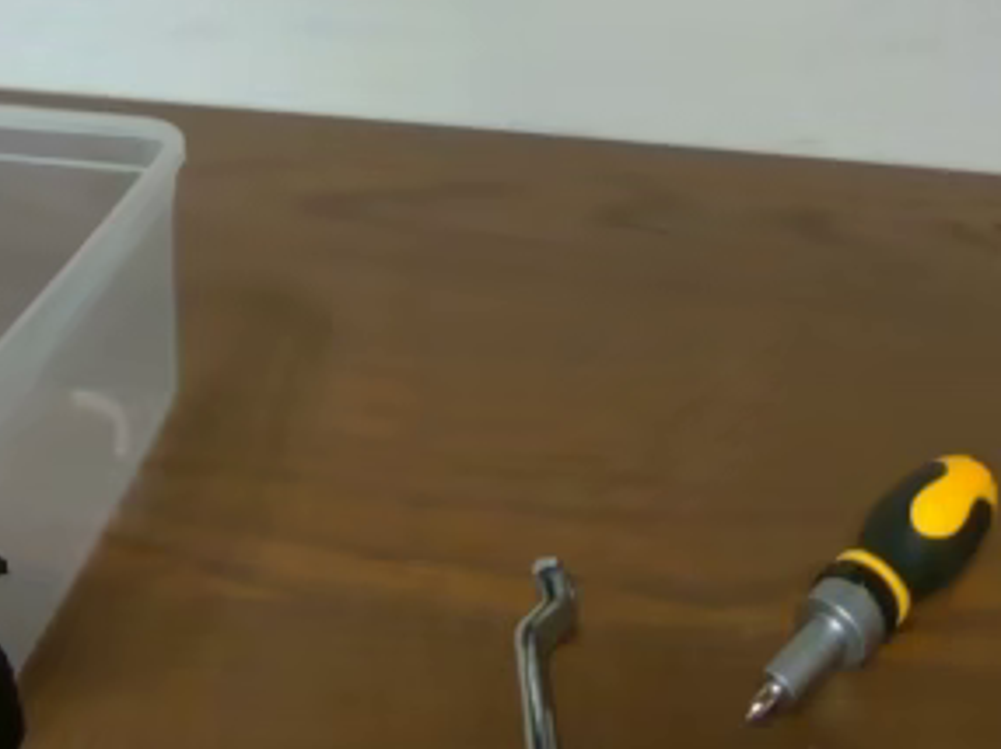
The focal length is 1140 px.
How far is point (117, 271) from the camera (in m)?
0.289
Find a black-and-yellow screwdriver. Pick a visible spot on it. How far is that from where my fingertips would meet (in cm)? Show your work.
Where the fingertips would meet: pixel (543, 706), depth ≈ 9.5 cm
Black-and-yellow screwdriver: pixel (925, 526), depth ≈ 33.0 cm
Ahead = object depth - fingertip depth = 33.0 - 9.5 = 23.5 cm
Right of the fingertips ≈ 11.1 cm
Down from the fingertips ≈ 3.4 cm
Distance = √(ahead² + right² + down²) = √(23.5² + 11.1² + 3.4²) = 26.2 cm
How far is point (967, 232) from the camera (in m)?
0.547
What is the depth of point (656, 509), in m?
0.366
